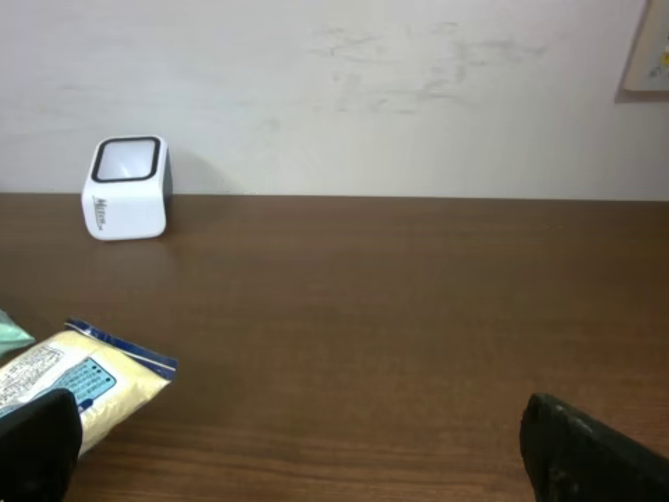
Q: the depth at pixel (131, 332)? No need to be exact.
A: 37 centimeters
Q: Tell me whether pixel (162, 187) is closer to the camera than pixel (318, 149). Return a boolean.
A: true
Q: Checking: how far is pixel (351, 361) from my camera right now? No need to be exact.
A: 35 centimeters
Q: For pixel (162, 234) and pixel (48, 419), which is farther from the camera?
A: pixel (162, 234)
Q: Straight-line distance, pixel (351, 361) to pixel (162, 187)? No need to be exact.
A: 30 centimeters
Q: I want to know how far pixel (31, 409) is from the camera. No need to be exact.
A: 8 centimeters
